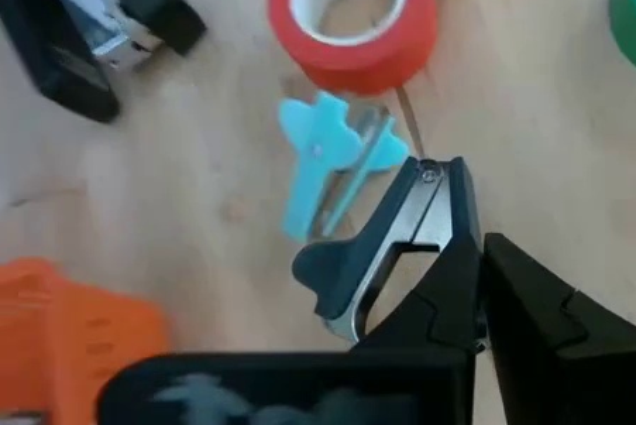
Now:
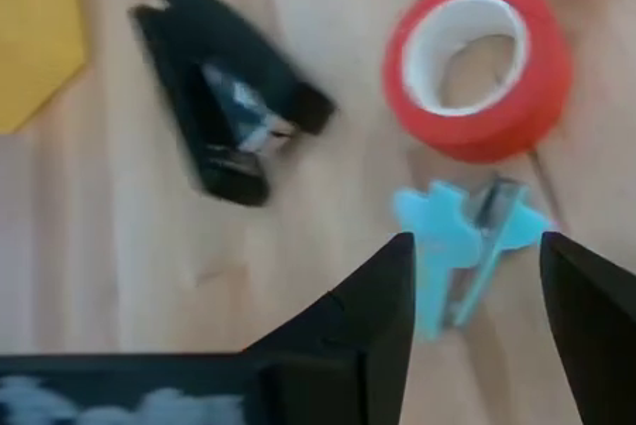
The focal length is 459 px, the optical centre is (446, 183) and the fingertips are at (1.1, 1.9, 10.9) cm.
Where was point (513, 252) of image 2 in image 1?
[376, 174]
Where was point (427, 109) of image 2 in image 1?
[310, 35]
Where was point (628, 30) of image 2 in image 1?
[484, 1]
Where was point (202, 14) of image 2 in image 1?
out of view
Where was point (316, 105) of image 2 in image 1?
[185, 23]
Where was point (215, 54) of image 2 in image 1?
out of view
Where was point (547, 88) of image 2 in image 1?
[420, 33]
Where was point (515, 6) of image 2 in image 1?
out of view
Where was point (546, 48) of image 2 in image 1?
[420, 1]
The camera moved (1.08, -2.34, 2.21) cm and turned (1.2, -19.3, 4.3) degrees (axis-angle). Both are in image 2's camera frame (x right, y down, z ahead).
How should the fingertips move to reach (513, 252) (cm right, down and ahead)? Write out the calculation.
In image 1: (376, 174)
Lens distortion: small
With the camera's turn undone = (376, 174) rotated by (-1.2, 19.3, -4.3) degrees = (532, 183)
Parallax in y = 183 − 252 = -69 px
Pixels from centre = 183 − 183 = 0 px
Depth = (focal length × move down − pixels from centre × move ahead) ÷ parallax = (459 × (-2.34) − 0 × 2.21) ÷ (-69) = (-1074.06 − 0) ÷ (-69) = -1074.06 ÷ (-69) = 15.6 cm
Right of the camera = (x − centre x) × depth ÷ focal length = (513 − 446) × 15.6 ÷ 459 = 2.3 cm
Down from the camera = (y − centre y) × depth ÷ focal length = (252 − 183) × 15.6 ÷ 459 = 2.3 cm
From the fingertips = (right, down, depth) − fingertips = (2.3, 2.3, 15.6) − (1.1, 1.9, 10.9) = (1.2, 0.4, 4.7) cm
Would the fingertips close on that exact spot? no
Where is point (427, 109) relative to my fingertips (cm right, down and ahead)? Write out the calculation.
In image 1: (310, 35)
Lens distortion: small
With the camera's turn undone = (310, 35) rotated by (-1.2, 19.3, -4.3) degrees = (459, 56)
Parallax in y = 56 − 109 = -53 px
Pixels from centre = 56 − 183 = -127 px
Depth = (focal length × move down − pixels from centre × move ahead) ÷ parallax = (459 × (-2.34) − (-127) × 2.21) ÷ (-53) = (-1074.06 − (-280.67)) ÷ (-53) = -793.39 ÷ (-53) = 15.0 cm
Right of the camera = (x − centre x) × depth ÷ focal length = (427 − 446) × 15.0 ÷ 459 = -0.6 cm
Down from the camera = (y − centre y) × depth ÷ focal length = (109 − 183) × 15.0 ÷ 459 = -2.4 cm
From the fingertips = (right, down, depth) − fingertips = (-0.6, -2.4, 15.0) − (1.1, 1.9, 10.9) = (-1.7, -4.3, 4.1) cm
Would the fingertips close on that exact spot? no
